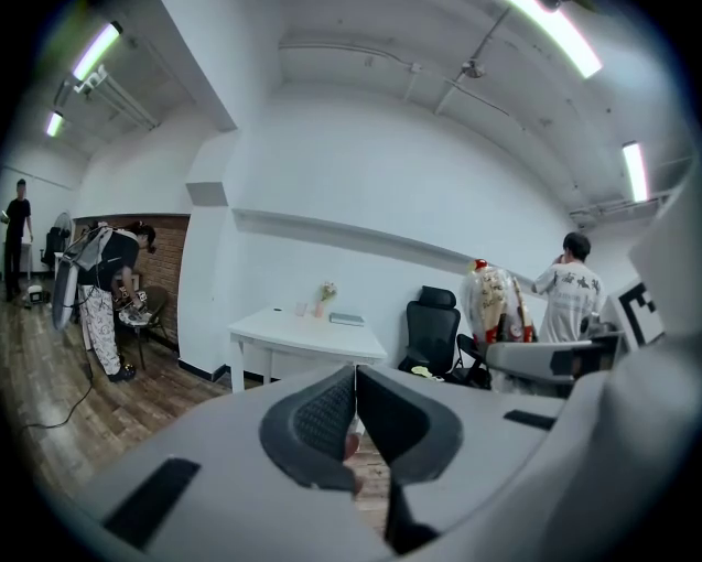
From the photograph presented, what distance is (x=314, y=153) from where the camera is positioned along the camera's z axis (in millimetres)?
1142

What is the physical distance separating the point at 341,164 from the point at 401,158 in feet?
1.74

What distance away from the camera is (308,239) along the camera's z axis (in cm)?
131.5

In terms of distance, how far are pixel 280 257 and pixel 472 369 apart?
6.257 feet

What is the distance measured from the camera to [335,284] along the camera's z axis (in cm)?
134.1

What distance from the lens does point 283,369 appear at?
4.347 feet

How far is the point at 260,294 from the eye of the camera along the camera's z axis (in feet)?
4.25

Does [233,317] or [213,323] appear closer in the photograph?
[213,323]

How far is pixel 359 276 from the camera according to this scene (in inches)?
53.36

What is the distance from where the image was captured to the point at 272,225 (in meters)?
1.29

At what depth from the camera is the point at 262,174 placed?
1.11 meters

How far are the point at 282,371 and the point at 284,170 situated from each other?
1716 millimetres

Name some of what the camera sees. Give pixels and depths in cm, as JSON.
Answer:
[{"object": "umbrella", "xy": [496, 305], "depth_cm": 14.2}]

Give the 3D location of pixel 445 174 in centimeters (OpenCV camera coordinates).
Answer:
(86.3, -97.2, 124.3)

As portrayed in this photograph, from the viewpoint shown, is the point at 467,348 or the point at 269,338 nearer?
the point at 269,338

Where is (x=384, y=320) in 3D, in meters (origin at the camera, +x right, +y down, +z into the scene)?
(0.282, 0.335, 1.381)

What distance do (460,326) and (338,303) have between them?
1.22 metres
